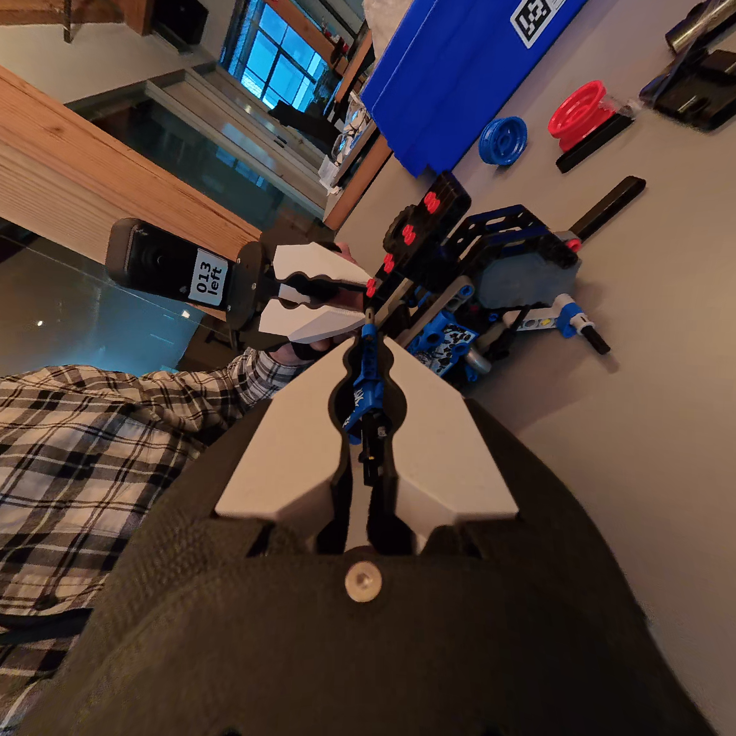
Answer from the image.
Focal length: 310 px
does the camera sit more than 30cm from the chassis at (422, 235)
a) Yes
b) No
b) No
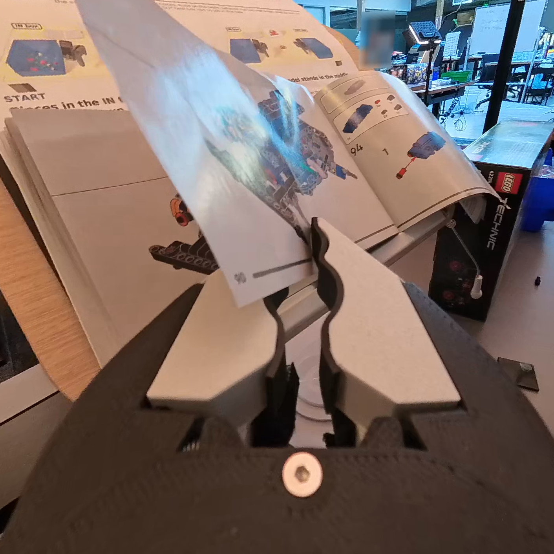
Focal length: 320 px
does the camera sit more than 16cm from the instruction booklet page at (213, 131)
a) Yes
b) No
b) No
